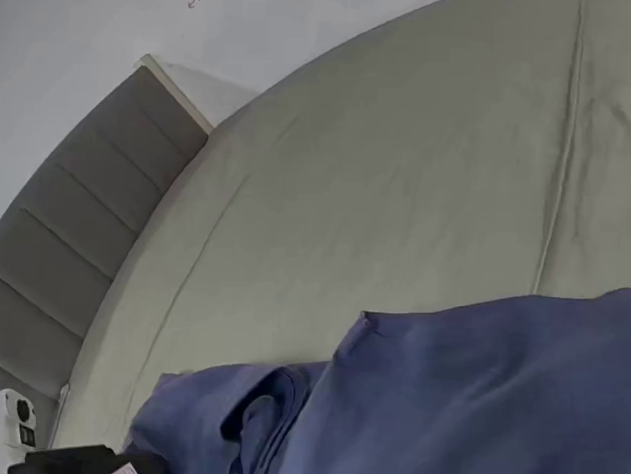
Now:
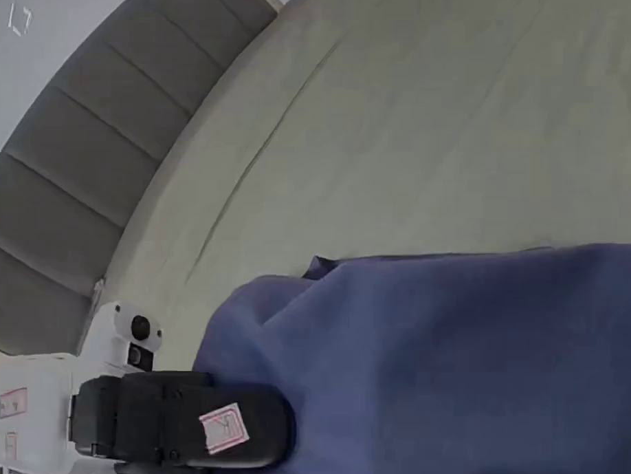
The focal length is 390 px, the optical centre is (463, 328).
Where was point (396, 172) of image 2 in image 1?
[266, 292]
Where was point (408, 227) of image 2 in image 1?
[269, 330]
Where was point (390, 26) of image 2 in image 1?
[279, 165]
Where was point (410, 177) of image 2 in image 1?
[273, 295]
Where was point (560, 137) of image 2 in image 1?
[358, 255]
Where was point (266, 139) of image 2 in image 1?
[192, 266]
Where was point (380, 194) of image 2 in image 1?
[256, 308]
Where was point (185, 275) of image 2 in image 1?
[136, 376]
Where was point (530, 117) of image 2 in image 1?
[345, 242]
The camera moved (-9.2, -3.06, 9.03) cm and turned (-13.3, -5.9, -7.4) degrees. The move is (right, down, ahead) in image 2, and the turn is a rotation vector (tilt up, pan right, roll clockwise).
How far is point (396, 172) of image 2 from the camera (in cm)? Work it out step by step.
Match in image 1: (266, 292)
Lens distortion: too large to triangulate
Estimated depth ~ 23.3 cm
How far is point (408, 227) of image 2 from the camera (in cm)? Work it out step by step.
Match in image 1: (269, 330)
Lens distortion: too large to triangulate
Estimated depth ~ 21.0 cm
